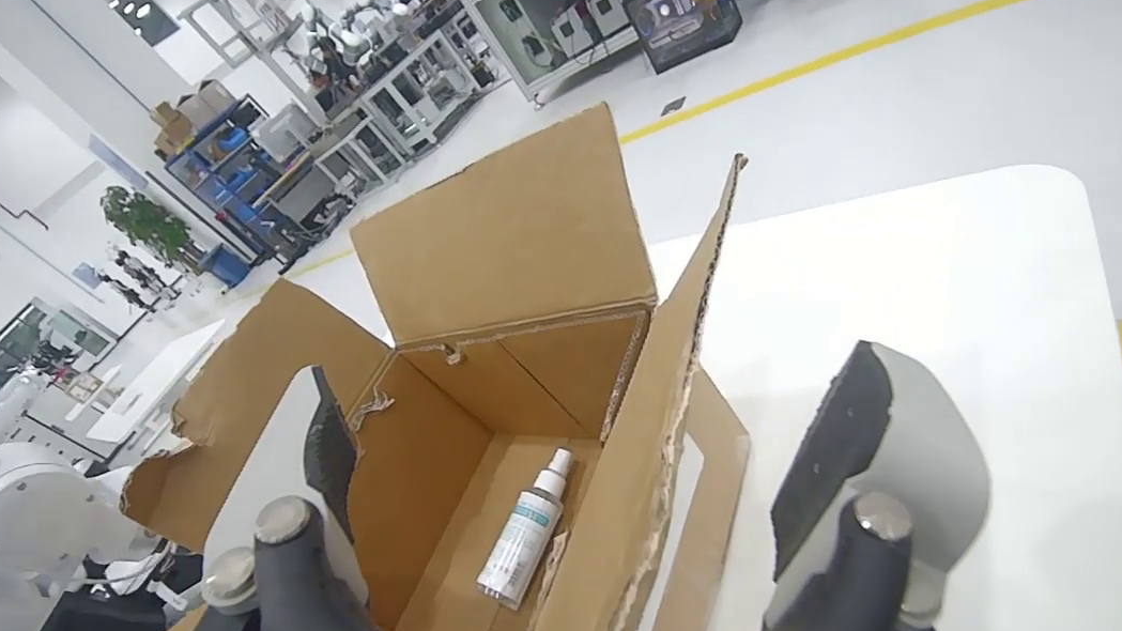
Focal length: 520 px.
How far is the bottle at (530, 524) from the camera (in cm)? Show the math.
Actual size ≈ 13.5 cm
Opposite edges: (495, 598), (566, 450)
Apparent size = sqrt((566 - 495)^2 + (598 - 450)^2) = 164 px
Distance from the camera = focal length * actual size / apparent size = 520 * 13.5 / 164 = 42.8 cm
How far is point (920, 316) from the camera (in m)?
0.380
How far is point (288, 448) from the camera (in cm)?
9.7
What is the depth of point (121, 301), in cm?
570.1
